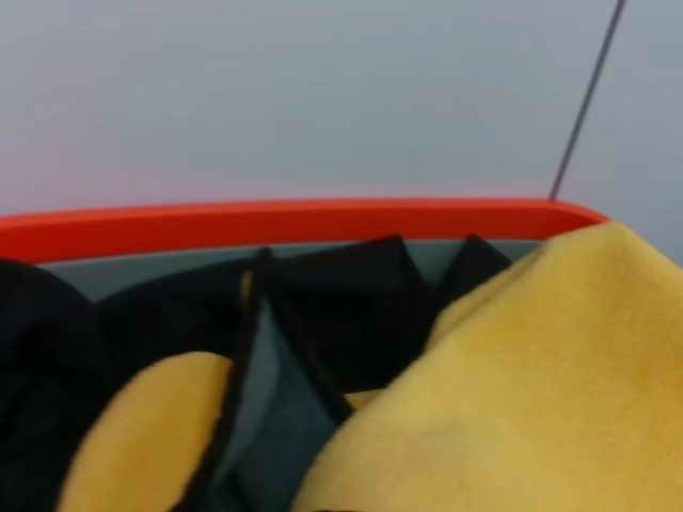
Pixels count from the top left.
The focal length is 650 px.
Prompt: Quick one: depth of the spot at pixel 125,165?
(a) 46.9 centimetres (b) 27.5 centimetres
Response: (b)

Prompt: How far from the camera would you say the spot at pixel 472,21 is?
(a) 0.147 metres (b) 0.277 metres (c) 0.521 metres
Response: (b)

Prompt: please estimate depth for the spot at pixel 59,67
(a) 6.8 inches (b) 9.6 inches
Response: (b)

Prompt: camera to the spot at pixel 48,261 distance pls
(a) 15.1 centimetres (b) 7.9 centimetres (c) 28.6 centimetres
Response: (c)

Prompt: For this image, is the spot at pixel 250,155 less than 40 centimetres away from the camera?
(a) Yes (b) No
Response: (a)

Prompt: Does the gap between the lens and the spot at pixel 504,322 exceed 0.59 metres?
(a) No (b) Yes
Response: (a)

